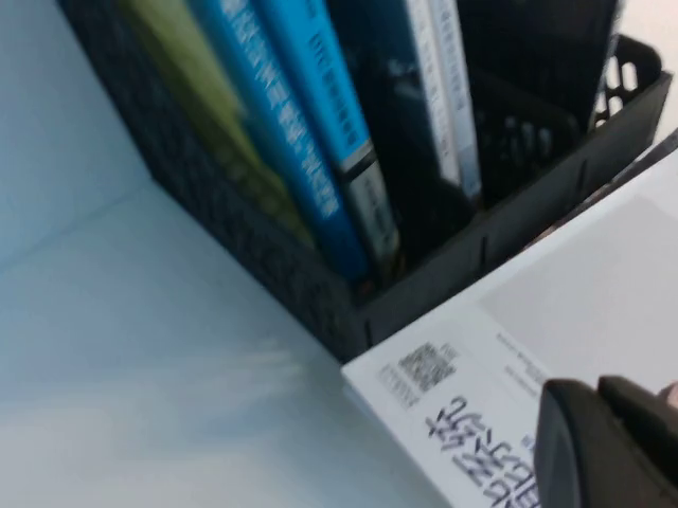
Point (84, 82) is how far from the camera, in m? 0.431m
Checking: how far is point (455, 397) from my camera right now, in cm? 31.2cm
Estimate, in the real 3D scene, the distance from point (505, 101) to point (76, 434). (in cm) 33.0cm
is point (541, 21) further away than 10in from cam yes
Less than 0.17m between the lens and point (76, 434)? no
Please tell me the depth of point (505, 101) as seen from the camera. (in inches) 15.1in
